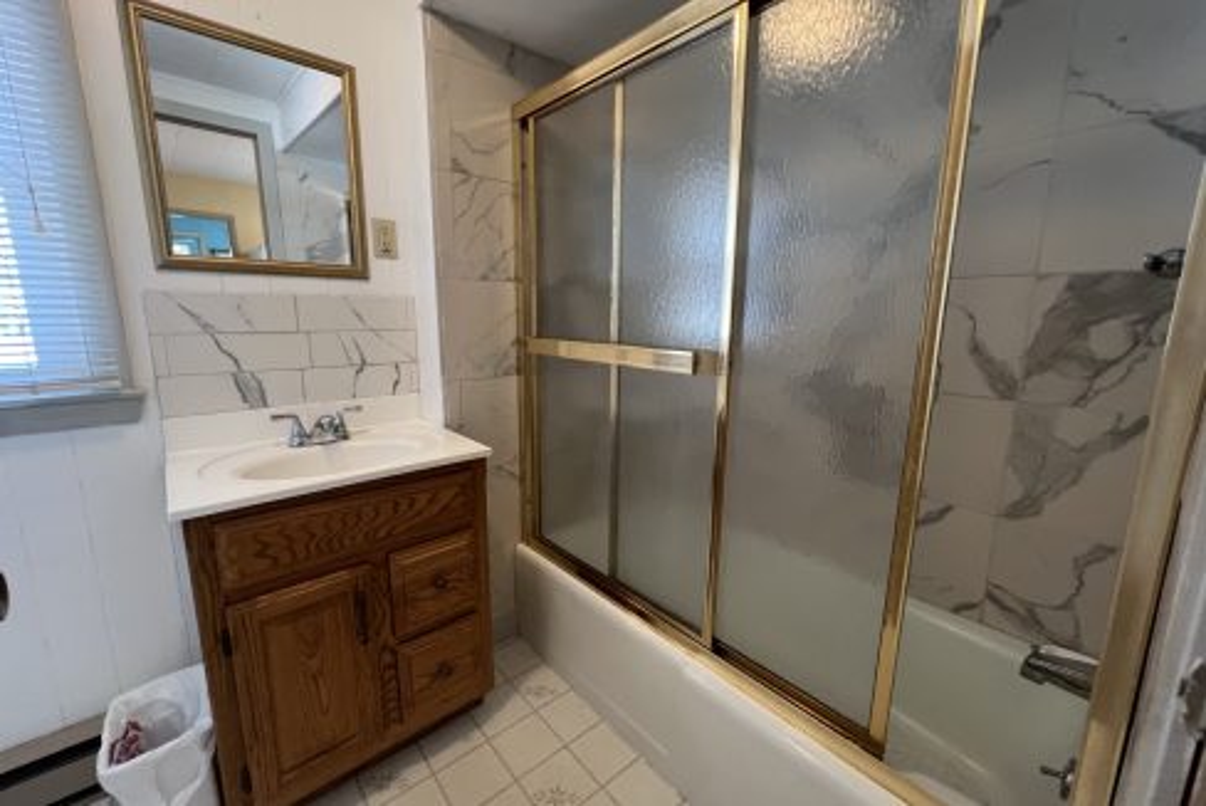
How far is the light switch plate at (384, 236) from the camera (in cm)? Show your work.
Edge pixels: (383, 218), (386, 259)
Real span ≈ 13.0 cm
Apparent span = √((386 − 383)² + (259 − 218)²) = 41 px
Focal length ≈ 500 px
Depth = focal length × real span / apparent span = 500 × 13.0 / 41 = 158.5 cm
